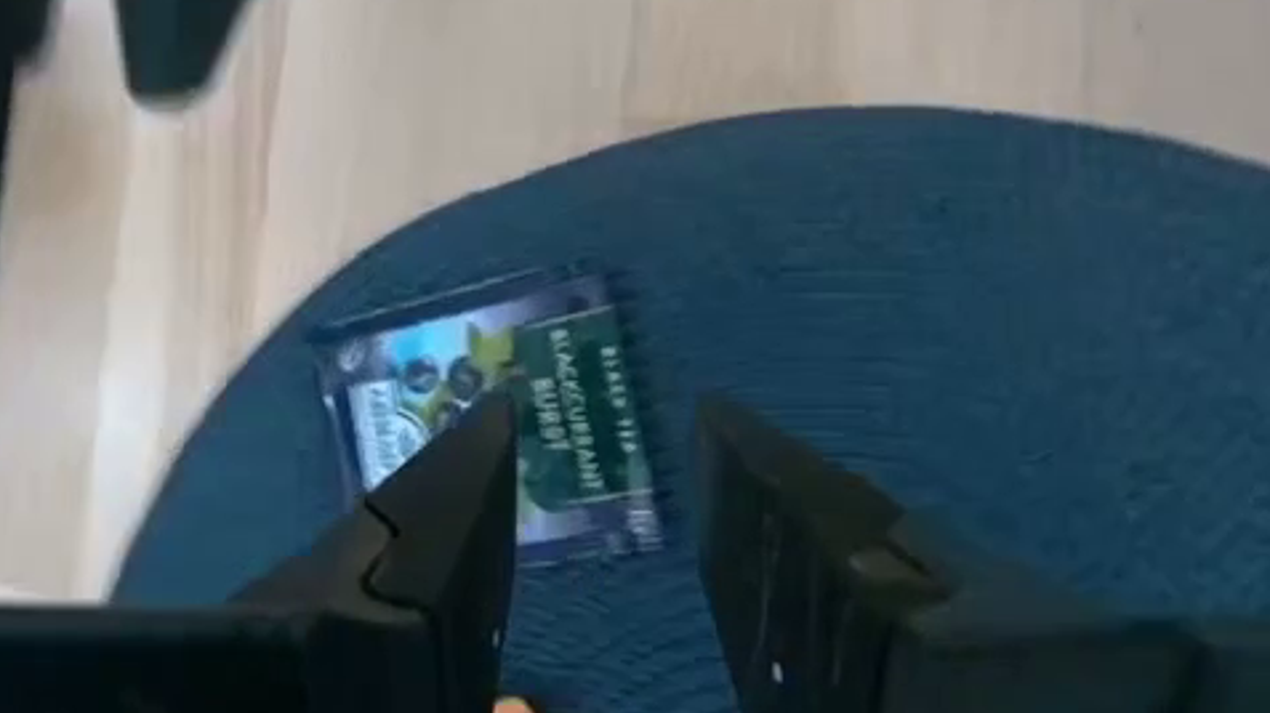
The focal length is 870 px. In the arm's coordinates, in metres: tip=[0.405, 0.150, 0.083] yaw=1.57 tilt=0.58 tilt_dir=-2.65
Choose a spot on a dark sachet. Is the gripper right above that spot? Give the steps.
Dark sachet: at (584, 424)
Where the gripper would land: (690, 446)
Error right in the image ≈ -0.023 m
Error up in the image ≈ 0.005 m
Image right, in the arm's axes = (cos(yaw), sin(yaw)) = (cos(1.57), sin(1.57)) = (0.001, 1.000)
Image up, in the arm's axes = (-sin(yaw), cos(yaw)) = (-1.000, 0.001)
Move = error right × image right + error up × image up = -0.023 × (0.001, 1.000) + 0.005 × (-1.000, 0.001) = (-0.005, -0.023) m
Target = tip + move = (0.405, 0.150) + (-0.005, -0.023) = (0.400, 0.127) m
Length of the move = √((-0.005)² + (-0.023)²) = 0.024 m
Lined up (within 0.02 m)? 0.024 ≥ 0.02, so no
